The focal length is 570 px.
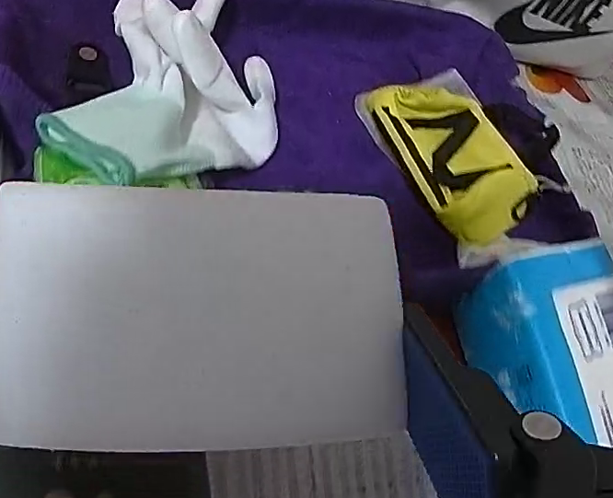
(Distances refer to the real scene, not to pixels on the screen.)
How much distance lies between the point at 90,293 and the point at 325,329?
1.71 inches

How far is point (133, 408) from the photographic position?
0.301ft

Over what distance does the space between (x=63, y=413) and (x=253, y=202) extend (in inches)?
2.07

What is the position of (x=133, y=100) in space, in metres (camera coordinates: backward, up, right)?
(-0.249, 0.069, -0.080)

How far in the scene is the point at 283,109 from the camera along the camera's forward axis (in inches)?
12.79

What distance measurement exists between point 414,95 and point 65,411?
291 millimetres

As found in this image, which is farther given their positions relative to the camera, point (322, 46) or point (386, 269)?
point (322, 46)

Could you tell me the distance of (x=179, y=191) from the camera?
0.342 feet

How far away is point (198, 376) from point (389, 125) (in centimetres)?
25.5

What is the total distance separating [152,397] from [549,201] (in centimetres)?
30.7

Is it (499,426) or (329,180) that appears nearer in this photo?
(499,426)

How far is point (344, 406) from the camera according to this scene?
0.103 metres

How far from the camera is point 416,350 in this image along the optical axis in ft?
0.342

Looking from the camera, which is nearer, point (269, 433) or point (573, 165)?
point (269, 433)

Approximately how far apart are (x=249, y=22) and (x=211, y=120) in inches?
4.21

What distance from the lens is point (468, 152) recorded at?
0.315 m

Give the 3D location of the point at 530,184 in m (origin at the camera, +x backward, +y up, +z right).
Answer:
(-0.302, 0.032, 0.128)

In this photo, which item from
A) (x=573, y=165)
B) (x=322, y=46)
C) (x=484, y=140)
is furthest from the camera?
(x=573, y=165)

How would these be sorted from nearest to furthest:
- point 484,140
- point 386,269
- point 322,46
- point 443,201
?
point 386,269
point 443,201
point 484,140
point 322,46

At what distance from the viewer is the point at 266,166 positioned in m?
0.299

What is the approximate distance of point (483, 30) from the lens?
392 mm

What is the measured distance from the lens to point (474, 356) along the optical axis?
0.281 meters

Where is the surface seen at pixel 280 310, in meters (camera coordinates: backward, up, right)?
(-0.104, -0.011, -0.005)
